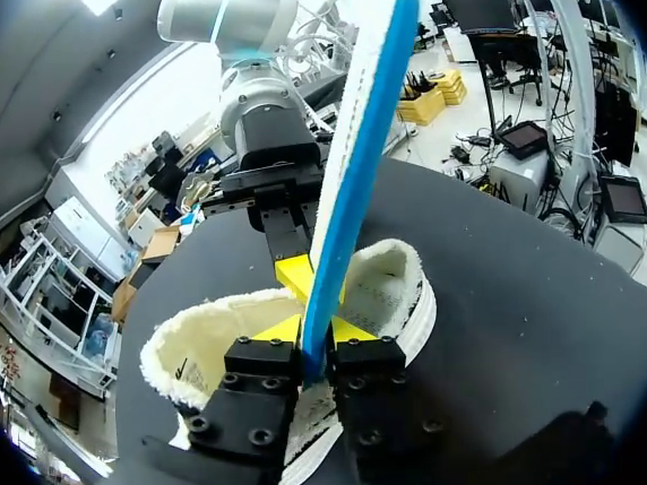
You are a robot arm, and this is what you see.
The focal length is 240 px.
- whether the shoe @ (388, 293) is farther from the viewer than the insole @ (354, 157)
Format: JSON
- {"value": true}
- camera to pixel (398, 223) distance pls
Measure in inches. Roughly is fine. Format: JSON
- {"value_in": 9}
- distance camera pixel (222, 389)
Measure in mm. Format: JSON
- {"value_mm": 62}
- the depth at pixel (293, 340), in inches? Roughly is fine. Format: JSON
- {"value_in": 4}
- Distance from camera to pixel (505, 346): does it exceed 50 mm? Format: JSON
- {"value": true}
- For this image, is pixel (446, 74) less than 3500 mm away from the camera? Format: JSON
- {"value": true}
